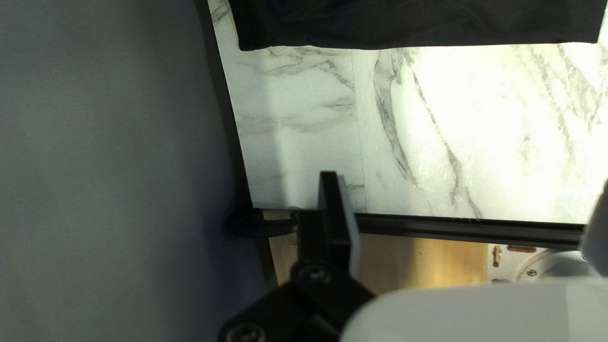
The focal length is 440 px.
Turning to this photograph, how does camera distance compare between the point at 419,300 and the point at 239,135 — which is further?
the point at 239,135

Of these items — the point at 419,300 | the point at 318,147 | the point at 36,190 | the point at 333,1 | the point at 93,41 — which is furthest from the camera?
the point at 318,147

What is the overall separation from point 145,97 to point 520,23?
355mm

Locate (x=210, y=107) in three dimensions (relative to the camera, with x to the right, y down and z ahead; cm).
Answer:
(-11.5, -7.6, 53.1)

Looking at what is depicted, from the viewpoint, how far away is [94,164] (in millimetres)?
382

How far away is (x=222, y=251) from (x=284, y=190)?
0.116m

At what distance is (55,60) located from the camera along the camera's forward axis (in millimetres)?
348

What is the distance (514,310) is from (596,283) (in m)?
0.019

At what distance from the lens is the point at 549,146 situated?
17.29 inches

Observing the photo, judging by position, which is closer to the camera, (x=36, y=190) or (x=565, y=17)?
(x=36, y=190)

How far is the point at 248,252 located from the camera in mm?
628

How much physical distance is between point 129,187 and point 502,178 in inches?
14.95

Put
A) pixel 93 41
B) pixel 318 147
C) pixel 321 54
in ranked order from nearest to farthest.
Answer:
pixel 93 41
pixel 321 54
pixel 318 147

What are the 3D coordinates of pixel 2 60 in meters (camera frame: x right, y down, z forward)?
(-0.218, -0.080, 0.310)

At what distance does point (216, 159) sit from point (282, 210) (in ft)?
0.366

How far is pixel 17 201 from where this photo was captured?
0.320 metres

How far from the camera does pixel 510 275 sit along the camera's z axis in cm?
51.6

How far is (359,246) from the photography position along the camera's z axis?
0.578 meters

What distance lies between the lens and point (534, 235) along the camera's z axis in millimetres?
472

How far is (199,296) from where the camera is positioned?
52.9cm

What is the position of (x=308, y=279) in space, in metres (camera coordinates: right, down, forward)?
(0.001, 0.025, 0.099)

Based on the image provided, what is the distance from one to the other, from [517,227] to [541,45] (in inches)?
7.46

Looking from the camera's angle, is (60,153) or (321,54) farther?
(321,54)
